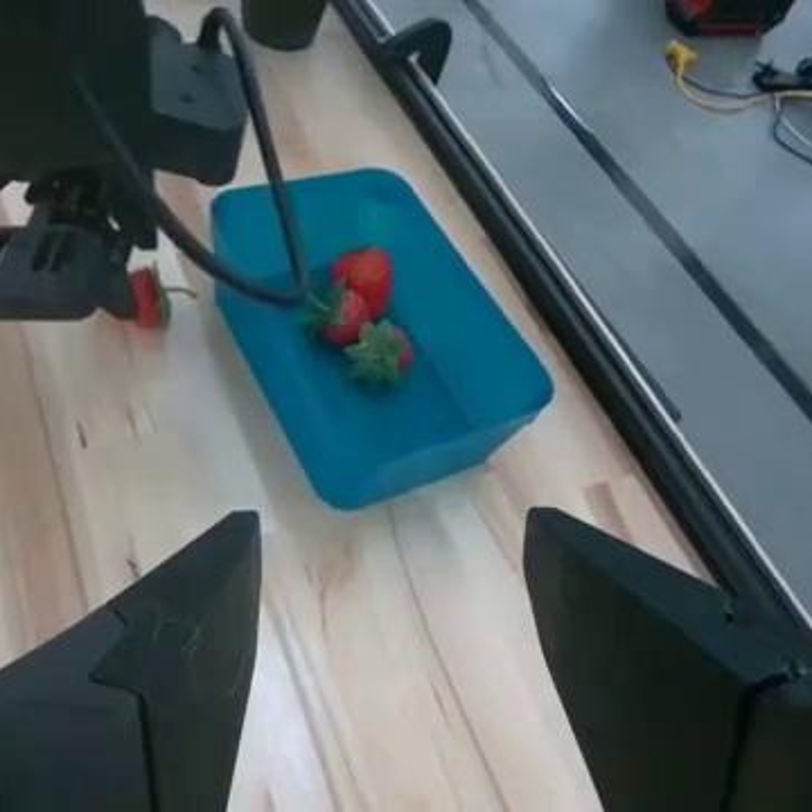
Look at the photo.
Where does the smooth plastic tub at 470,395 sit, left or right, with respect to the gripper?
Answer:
right
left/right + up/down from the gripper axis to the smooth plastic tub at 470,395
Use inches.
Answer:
2.8 inches right and 3.4 inches down
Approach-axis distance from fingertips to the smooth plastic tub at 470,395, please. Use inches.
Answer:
12.1 inches
